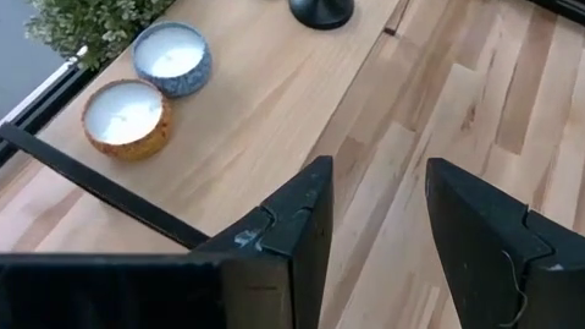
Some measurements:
Would the blue-patterned candle tin @ x=170, y=50 be to the left of the fingers in this picture?
1: No
2: Yes
2
If the gripper moves 180mm straight forward, do its fingertips overshoot the position level with the blue-patterned candle tin @ x=170, y=50?
1: Yes
2: No
2
